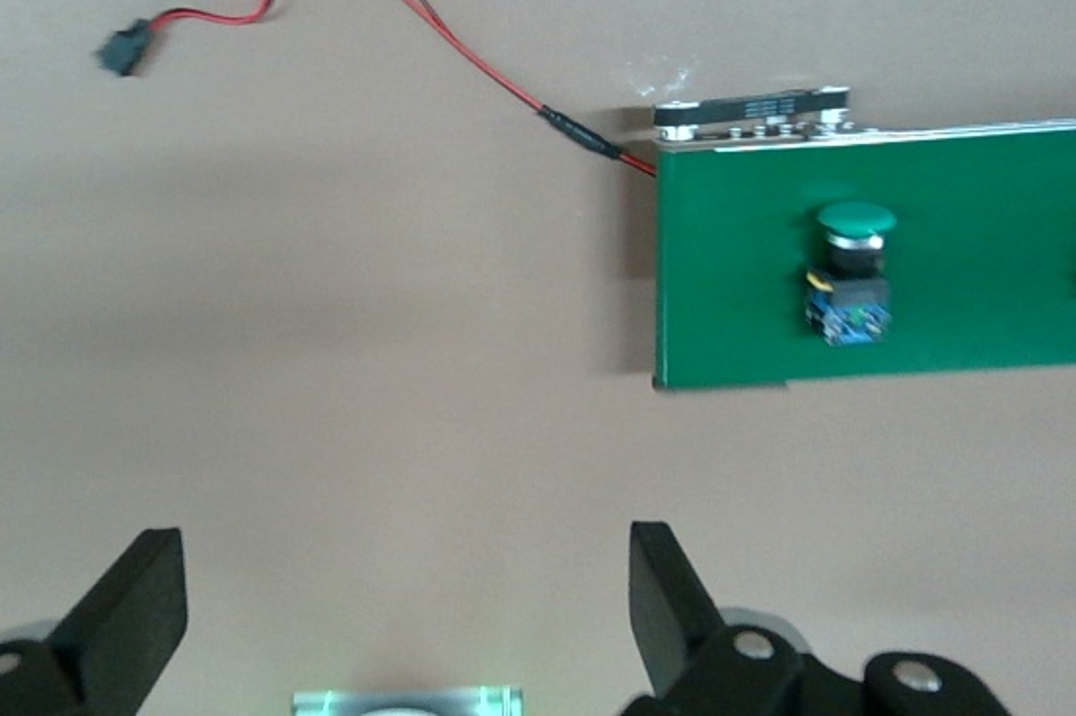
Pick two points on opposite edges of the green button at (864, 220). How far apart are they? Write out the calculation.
Physical size ≈ 4.4 cm
Edge pixels: (820, 220), (896, 220)
Size in the image = 896 − 820 = 76 px
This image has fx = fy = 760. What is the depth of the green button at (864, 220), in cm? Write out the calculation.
Depth = focal length × physical size / size in the image = 760 × 4.4 / 76 = 44.0 cm
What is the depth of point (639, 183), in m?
0.50
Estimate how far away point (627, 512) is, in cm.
57.7
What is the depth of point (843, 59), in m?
0.48
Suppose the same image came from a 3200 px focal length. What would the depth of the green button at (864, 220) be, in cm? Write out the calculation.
Depth = focal length × physical size / size in the image = 3200 × 4.4 / 76 = 185.3 cm
